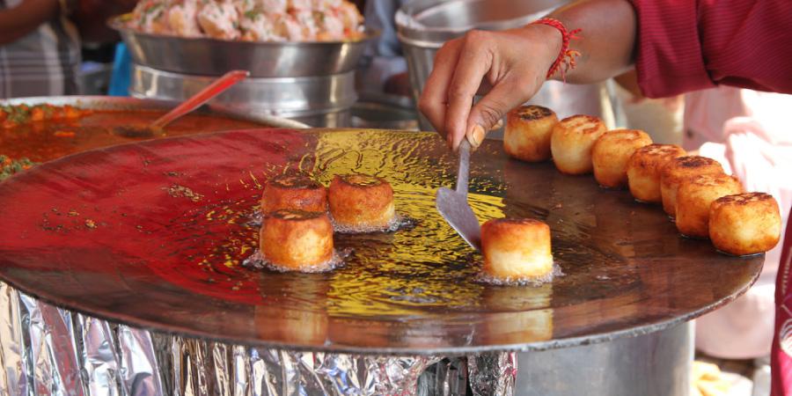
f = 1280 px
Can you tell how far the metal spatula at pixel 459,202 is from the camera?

105.9 centimeters

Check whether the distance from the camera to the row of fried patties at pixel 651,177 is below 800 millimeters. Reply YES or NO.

NO

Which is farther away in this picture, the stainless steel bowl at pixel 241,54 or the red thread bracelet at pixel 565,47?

The stainless steel bowl

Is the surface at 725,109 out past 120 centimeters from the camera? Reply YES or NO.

YES

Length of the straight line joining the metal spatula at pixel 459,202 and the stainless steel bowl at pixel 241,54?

65.2 centimeters

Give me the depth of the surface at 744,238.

97.9 centimeters

